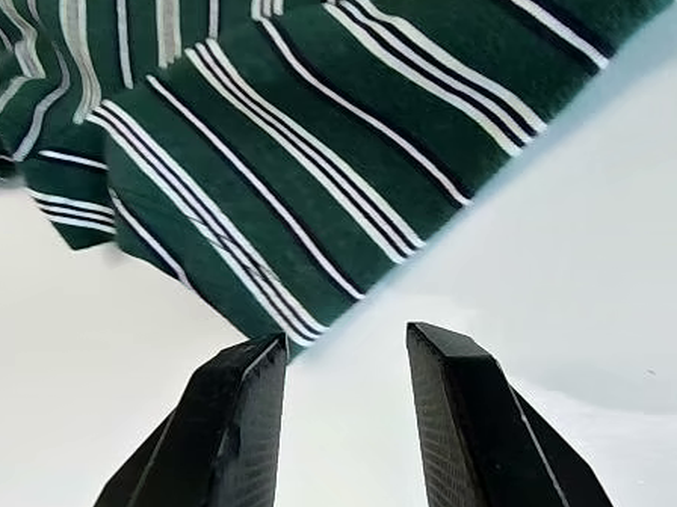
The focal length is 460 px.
Question: How far back from the lens is the spot at pixel (386, 132) (m)? Just the number.
Answer: 0.136

Question: How far away from the viewer does the spot at pixel (463, 166) sit (m)? Just the number.
Answer: 0.131

Question: Estimate the distance between the camera and the spot at pixel (484, 261). Use m. Just the number.
Answer: 0.133

Question: Where along the depth axis is the spot at pixel (247, 301), counting from the camera (m)? Just the number.
Answer: 0.154

Question: What is the distance between the spot at pixel (151, 77) and the spot at pixel (228, 251), measured point to point (m)? Just the number.
Answer: 0.065

Question: Is the spot at pixel (68, 414) in excess of 0.5 metres from the lens? Return a boolean.
Answer: False

